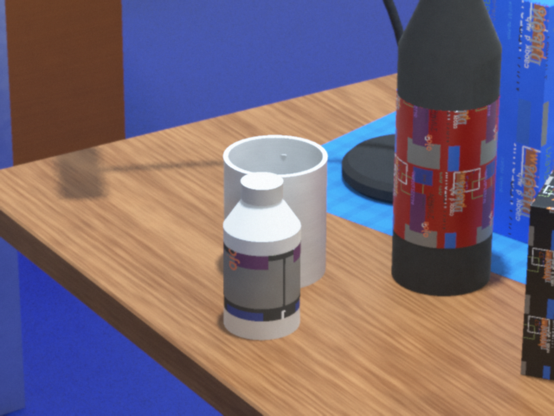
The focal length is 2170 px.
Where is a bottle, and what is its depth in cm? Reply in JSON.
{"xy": [261, 262], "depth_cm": 154.3}
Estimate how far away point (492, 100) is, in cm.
158.4
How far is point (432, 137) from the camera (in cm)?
158.0
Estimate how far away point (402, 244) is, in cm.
163.3
